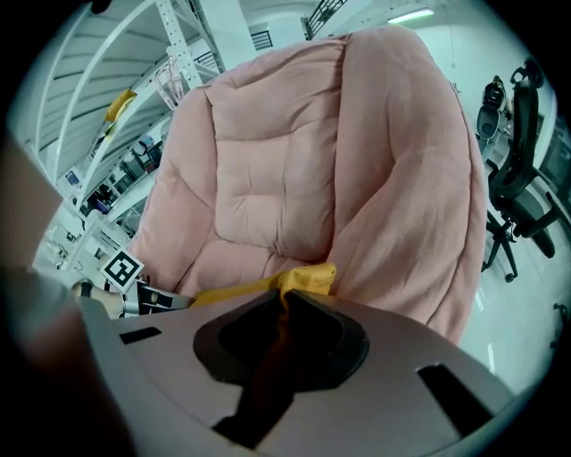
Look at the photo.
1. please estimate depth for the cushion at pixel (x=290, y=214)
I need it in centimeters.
29.3 cm
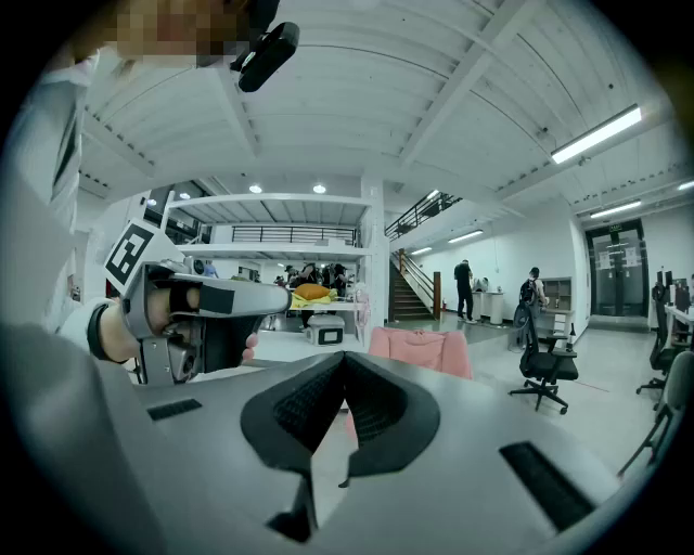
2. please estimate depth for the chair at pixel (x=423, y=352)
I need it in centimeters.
96.5 cm
